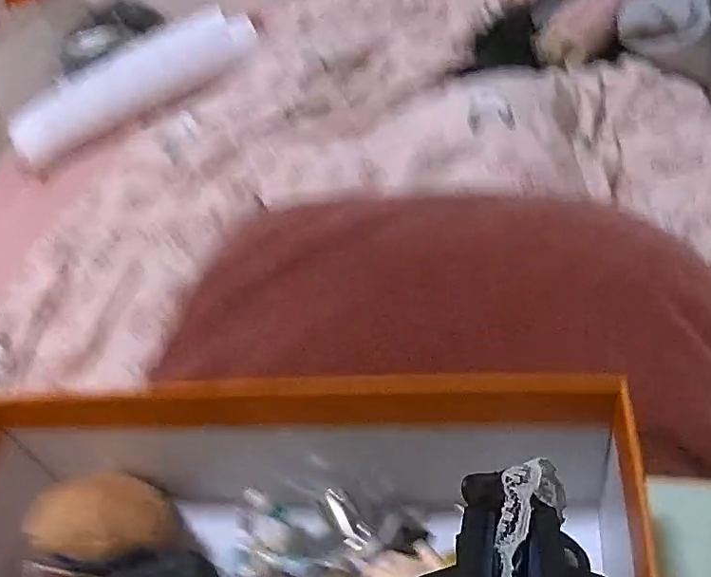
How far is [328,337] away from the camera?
0.246 m

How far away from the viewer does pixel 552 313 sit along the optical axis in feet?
0.728

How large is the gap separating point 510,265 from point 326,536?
0.459ft

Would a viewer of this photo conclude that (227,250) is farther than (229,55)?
No

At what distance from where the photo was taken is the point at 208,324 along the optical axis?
30.0cm

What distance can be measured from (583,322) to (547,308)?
0.016 meters

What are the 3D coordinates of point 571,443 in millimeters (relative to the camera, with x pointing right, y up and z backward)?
(60, -43, -150)

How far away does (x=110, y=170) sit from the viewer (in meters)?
0.742

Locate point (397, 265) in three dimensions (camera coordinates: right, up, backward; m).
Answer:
(0.019, 0.010, -0.265)

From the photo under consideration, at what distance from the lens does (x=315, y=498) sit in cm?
18.2

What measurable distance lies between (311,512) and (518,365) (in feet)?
0.301

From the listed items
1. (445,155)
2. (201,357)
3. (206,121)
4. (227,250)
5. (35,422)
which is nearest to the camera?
(35,422)

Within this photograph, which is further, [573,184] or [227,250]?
[573,184]

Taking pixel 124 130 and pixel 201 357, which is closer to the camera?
pixel 201 357

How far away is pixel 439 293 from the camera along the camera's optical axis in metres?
0.243

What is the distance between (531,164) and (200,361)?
1.116 ft

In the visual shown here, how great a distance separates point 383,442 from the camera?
16.7 centimetres

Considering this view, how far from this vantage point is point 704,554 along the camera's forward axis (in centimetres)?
15.2

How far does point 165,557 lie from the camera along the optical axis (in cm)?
17.2

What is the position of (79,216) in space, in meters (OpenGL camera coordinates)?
(-0.363, 0.102, -0.698)

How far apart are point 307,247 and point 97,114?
897mm

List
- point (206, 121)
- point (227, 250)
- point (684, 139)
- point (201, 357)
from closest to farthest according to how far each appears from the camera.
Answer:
point (201, 357), point (227, 250), point (684, 139), point (206, 121)

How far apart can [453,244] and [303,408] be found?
12.9cm
